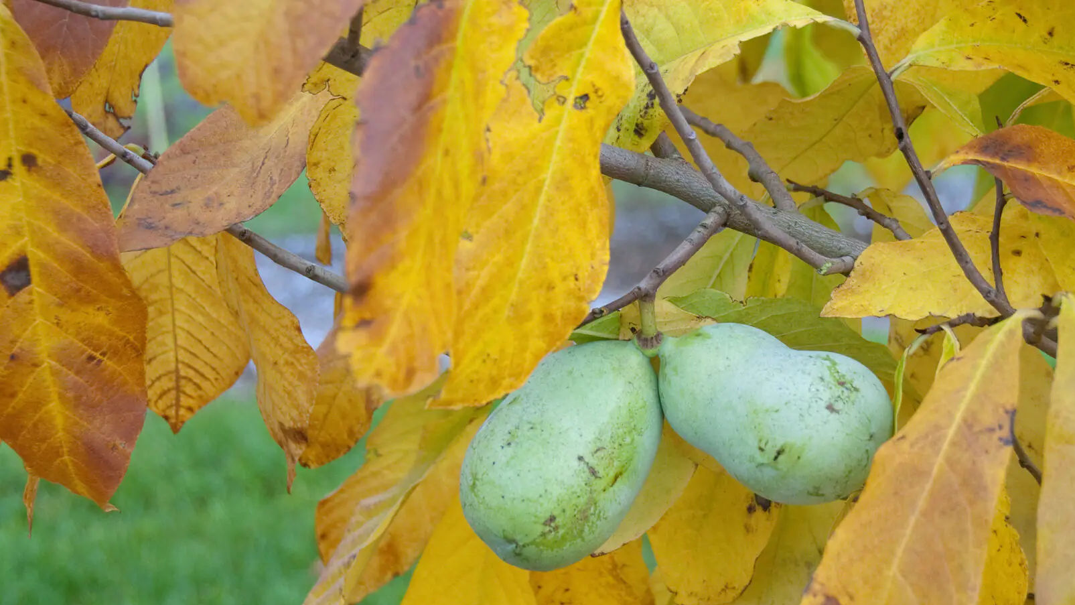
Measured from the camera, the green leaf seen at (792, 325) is 70 centimetres away.
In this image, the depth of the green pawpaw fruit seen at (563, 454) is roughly 63 centimetres.
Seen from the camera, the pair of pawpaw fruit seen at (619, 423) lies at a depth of 64 centimetres.
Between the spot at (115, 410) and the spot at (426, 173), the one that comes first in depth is the spot at (426, 173).
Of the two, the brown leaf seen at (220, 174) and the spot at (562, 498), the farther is the brown leaf seen at (220, 174).
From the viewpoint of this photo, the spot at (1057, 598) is 55 centimetres away.
